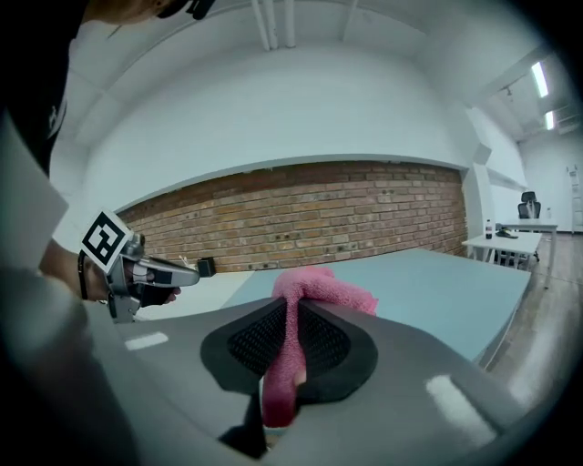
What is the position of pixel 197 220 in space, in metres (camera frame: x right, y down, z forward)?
(-0.717, -0.089, 0.896)

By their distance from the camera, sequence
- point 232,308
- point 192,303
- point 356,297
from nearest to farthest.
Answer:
point 232,308 < point 356,297 < point 192,303

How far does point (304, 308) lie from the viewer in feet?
0.30

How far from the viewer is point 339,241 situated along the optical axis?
867 millimetres

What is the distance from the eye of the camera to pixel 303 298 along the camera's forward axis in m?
0.10

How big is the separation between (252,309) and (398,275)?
26.16 inches

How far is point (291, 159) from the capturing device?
0.76m

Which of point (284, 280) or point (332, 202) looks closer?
point (284, 280)

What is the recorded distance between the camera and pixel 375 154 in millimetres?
717

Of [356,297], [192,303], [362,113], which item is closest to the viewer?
[356,297]

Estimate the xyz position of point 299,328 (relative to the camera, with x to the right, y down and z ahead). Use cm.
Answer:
(0.4, 7.6, 9.7)

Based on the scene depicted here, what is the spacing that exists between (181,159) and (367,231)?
54.86 inches

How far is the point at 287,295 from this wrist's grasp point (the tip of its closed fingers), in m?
0.005

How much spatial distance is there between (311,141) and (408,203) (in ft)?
2.69

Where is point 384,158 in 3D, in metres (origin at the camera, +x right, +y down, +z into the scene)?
(0.610, -0.498, 0.763)

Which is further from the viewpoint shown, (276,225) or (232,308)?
(276,225)

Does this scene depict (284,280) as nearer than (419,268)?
Yes

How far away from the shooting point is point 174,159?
0.75 m

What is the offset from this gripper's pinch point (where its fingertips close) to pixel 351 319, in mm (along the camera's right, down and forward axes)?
(42, -1, -34)

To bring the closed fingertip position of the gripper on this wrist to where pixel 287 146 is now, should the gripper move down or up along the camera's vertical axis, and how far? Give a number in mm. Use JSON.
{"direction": "up", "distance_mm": 561}

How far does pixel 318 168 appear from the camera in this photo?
85.4cm

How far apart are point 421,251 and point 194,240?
1.61 m

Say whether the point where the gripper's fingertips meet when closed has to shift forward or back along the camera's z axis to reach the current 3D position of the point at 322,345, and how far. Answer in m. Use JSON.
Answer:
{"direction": "back", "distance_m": 0.037}

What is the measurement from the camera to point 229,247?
2.931ft

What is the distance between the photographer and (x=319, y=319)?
0.253ft

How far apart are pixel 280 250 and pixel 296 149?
24.70 inches

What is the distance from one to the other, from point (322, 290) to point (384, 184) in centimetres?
103.7
